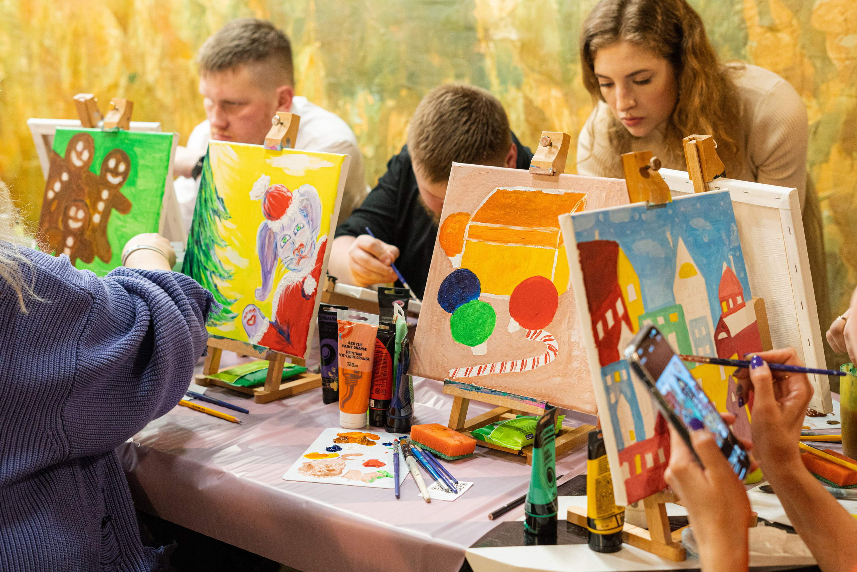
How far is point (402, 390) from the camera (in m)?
1.653
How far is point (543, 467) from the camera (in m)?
1.328
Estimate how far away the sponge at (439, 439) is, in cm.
160.7
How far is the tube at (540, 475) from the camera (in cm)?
134.7
